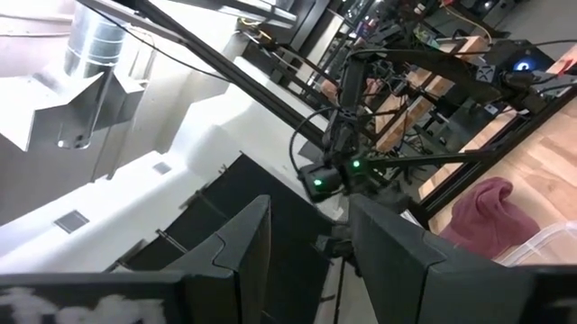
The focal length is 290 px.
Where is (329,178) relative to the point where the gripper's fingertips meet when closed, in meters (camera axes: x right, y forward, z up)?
(0.068, 0.430, -0.014)

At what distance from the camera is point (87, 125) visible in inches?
87.33

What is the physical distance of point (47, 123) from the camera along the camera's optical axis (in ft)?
6.121

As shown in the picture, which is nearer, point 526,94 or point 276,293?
point 526,94

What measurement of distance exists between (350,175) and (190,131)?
4.399 metres

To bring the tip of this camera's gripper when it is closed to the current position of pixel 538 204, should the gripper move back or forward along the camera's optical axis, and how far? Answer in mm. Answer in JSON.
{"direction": "forward", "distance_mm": 406}

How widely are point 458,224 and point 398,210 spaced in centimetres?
16.1

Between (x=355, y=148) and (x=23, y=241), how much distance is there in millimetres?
3945

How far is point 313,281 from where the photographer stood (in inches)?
125.77

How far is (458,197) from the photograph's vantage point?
2.432 feet

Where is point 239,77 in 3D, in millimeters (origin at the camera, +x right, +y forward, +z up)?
(-127, 785, 222)

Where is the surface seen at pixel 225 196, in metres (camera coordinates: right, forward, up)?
(-0.677, 3.273, -0.401)

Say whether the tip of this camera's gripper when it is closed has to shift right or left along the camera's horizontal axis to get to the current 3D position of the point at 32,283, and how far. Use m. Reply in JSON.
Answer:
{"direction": "left", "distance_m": 0.040}

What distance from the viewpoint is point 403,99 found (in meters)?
1.833

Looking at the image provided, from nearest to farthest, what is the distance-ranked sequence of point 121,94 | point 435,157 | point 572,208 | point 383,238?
point 383,238, point 572,208, point 435,157, point 121,94

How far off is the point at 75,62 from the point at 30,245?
2330 mm

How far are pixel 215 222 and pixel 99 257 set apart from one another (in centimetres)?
150.6

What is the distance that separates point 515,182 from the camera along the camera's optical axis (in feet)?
1.963

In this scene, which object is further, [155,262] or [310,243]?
[310,243]

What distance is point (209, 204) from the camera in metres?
3.105

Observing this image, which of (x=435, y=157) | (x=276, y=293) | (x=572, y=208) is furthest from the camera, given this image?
(x=276, y=293)

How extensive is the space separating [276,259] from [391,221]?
3.226 m

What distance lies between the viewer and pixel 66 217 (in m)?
3.385

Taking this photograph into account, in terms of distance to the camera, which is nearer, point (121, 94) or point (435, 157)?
point (435, 157)

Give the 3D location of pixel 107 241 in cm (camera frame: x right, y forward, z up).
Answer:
(-210.7, 343.0, -95.6)

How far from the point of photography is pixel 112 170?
393.3cm

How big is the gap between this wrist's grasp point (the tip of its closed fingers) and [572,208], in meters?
0.562
